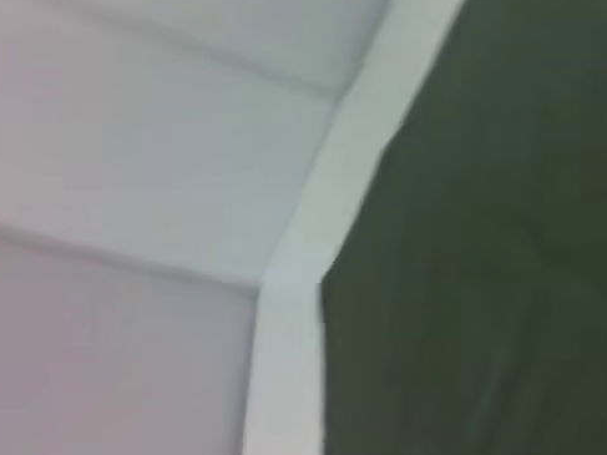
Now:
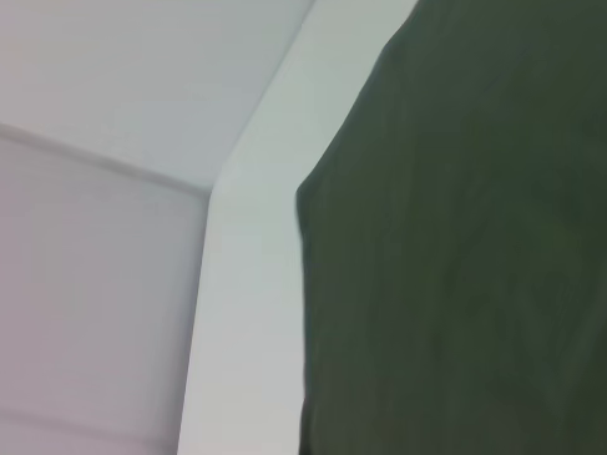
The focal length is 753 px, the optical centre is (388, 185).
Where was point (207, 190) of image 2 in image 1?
[255, 290]
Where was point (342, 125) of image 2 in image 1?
[351, 224]
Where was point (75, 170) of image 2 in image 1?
[139, 279]
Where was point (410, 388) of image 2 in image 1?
[396, 445]
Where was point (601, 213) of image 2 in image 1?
[507, 289]
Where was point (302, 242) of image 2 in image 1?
[325, 329]
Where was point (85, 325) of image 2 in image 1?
[152, 419]
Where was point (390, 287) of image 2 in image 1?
[383, 362]
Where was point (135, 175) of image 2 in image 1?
[191, 279]
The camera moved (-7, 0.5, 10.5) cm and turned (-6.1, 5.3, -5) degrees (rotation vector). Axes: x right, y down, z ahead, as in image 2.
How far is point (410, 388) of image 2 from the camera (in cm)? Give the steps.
Same point in image 1: (396, 445)
Lens distortion: small
Corrected for the turn = (396, 445) rotated by (6.1, -5.3, 5) degrees = (308, 356)
Parallax in x = 308 − 410 = -102 px
Pixels from centre = 308 − 388 = -80 px
Depth = (focal length × move right − pixels from centre × move ahead) / parallax = (753 × (-7) − (-80) × 10.5) / (-102) = (-5271 − (-840)) / (-102) = -4431 / (-102) = 43.4 cm
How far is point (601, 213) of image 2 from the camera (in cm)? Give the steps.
Same point in image 1: (507, 289)
Lens distortion: small
Corrected for the turn = (507, 289) rotated by (6.1, -5.3, 5) degrees = (430, 214)
Parallax in x = 430 − 601 = -171 px
Pixels from centre = 430 − 388 = 42 px
Depth = (focal length × move right − pixels from centre × move ahead) / parallax = (753 × (-7) − 42 × 10.5) / (-171) = (-5271 − 441) / (-171) = -5712 / (-171) = 33.4 cm
